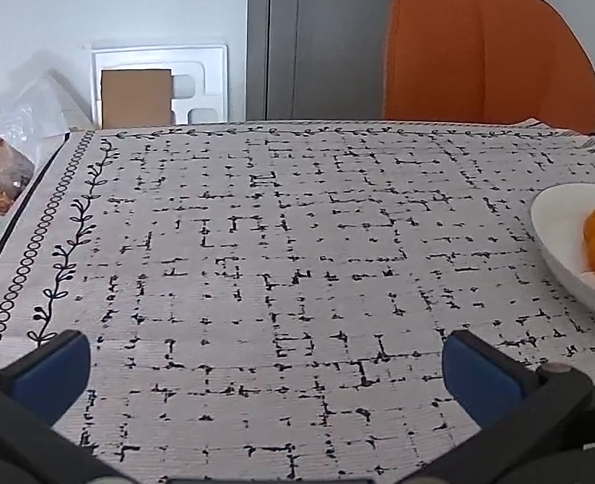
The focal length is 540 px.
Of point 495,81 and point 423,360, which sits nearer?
point 423,360

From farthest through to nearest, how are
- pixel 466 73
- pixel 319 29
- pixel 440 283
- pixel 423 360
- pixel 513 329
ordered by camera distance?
pixel 319 29 > pixel 466 73 > pixel 440 283 > pixel 513 329 > pixel 423 360

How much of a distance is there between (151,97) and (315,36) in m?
0.597

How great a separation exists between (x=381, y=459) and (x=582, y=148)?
546mm

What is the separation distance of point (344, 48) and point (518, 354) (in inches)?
63.78

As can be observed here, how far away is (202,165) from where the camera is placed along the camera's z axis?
1.742ft

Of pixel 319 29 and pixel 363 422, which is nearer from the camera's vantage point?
pixel 363 422

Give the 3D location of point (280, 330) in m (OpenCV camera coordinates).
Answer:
(-0.011, 0.057, 0.346)

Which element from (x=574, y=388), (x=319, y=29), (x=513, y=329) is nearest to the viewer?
(x=574, y=388)

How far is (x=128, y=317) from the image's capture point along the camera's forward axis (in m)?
0.339

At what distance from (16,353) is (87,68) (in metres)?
1.625

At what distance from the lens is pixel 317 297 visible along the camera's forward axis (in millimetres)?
376

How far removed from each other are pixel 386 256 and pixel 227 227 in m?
0.130

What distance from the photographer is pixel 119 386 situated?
0.961ft

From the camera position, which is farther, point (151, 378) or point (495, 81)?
point (495, 81)

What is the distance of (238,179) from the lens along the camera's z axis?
0.511m

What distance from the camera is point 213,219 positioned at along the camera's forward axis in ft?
1.461

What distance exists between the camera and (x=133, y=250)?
15.86 inches

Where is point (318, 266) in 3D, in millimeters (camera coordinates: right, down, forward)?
(15, 18, 400)

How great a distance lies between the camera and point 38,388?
10.3cm

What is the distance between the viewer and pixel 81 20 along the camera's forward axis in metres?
1.588

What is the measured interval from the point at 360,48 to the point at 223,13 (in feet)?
1.605

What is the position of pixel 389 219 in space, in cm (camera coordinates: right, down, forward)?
(7.9, -1.9, 45.6)
